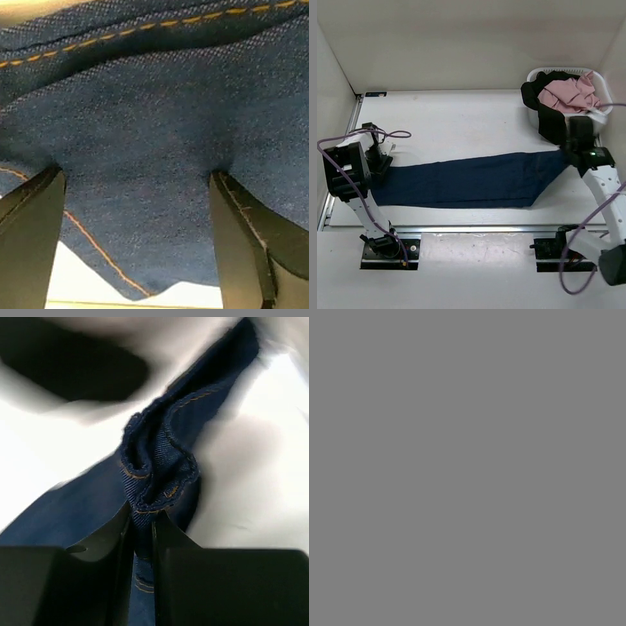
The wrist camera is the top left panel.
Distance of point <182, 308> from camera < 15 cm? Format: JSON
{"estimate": false}
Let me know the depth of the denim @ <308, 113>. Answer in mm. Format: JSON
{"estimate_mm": 114}
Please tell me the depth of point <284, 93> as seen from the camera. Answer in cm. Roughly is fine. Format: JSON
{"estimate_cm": 11}
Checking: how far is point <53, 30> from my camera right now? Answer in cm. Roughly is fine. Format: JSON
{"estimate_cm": 10}
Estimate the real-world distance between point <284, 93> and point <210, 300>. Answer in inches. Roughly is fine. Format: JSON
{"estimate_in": 8}
